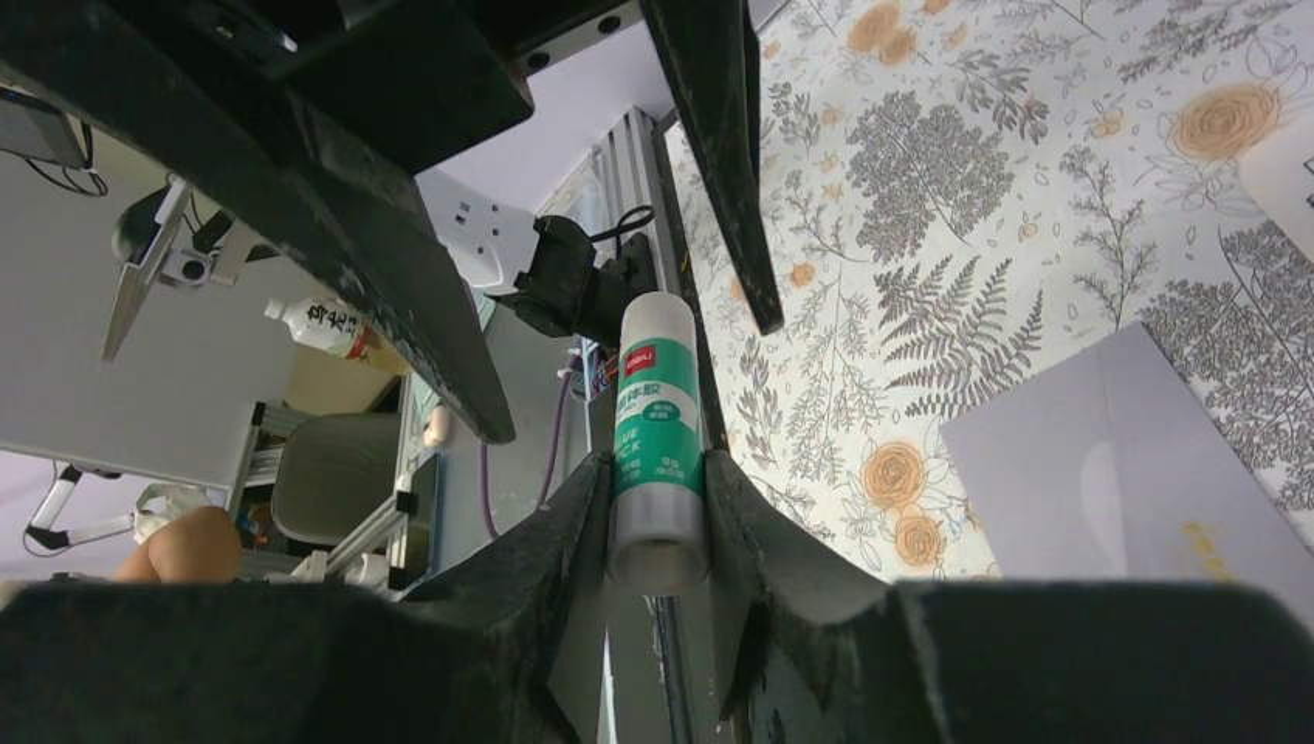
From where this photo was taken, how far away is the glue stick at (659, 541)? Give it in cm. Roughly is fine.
12 centimeters
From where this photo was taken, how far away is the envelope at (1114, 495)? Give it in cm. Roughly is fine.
31 centimeters
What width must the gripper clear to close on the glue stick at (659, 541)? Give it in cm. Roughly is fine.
2 centimeters
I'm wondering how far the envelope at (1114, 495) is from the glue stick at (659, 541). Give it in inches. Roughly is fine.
11 inches
